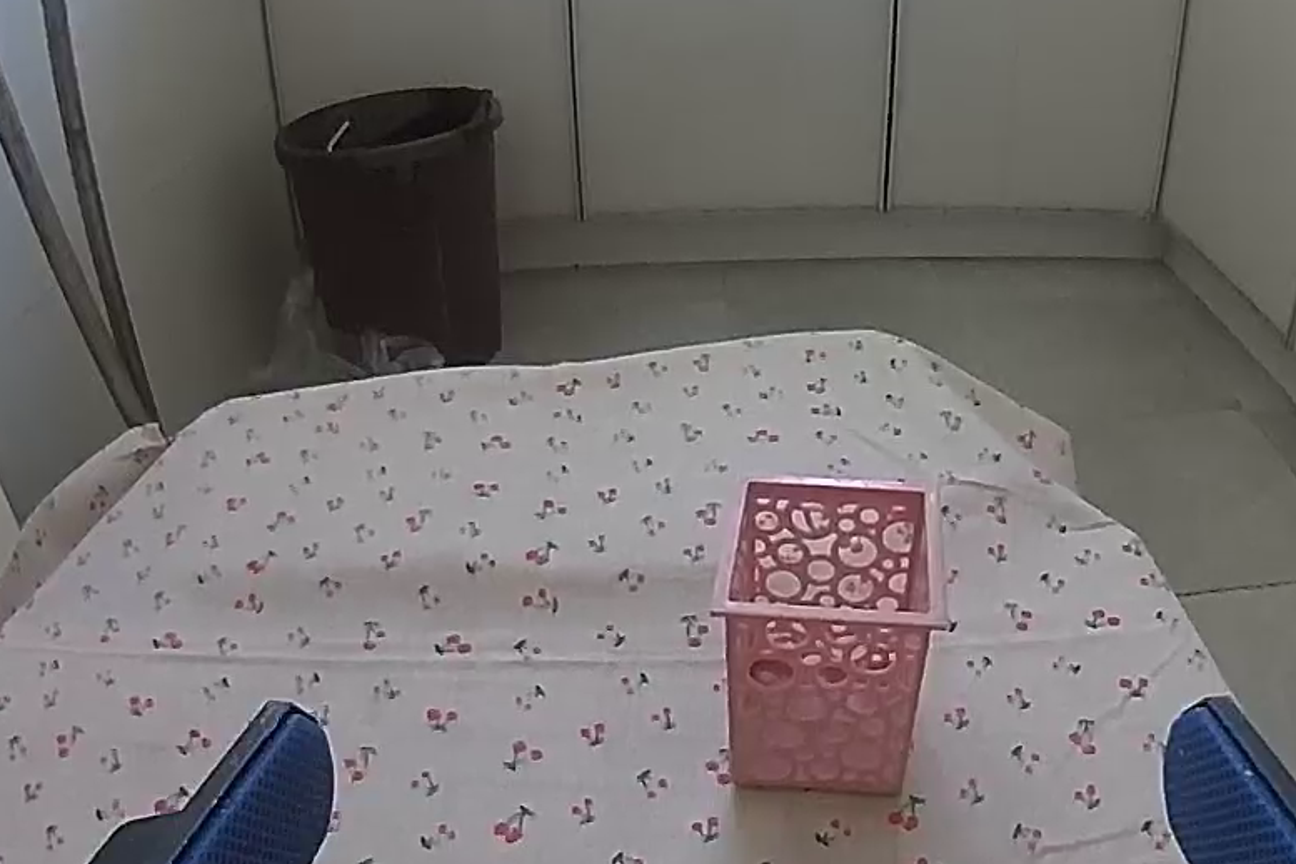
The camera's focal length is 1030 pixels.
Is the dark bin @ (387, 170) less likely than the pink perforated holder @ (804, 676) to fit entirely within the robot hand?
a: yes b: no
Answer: a
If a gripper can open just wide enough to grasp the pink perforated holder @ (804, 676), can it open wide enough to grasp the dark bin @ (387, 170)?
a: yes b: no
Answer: b
